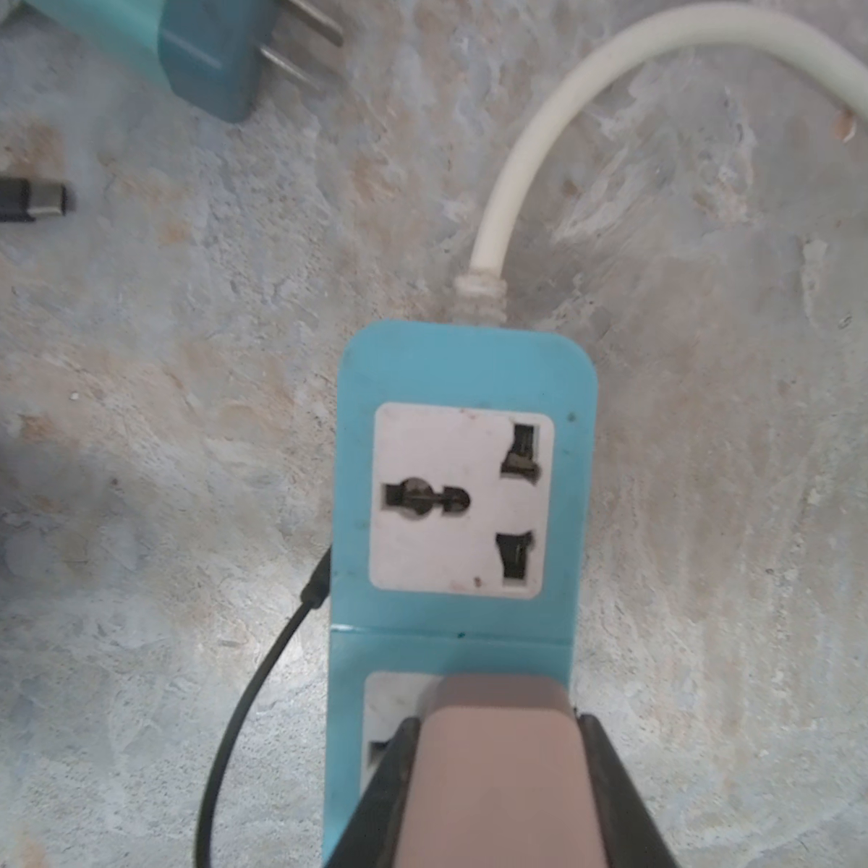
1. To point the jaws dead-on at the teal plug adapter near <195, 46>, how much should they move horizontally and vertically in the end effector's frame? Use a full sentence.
The sideways and vertical offset from the gripper's axis to the teal plug adapter near <195, 46> is 6.1 cm left and 11.4 cm up.
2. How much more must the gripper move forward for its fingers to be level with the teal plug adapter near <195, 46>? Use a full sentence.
The gripper's remaining advance to be level with the teal plug adapter near <195, 46> is 5.9 cm.
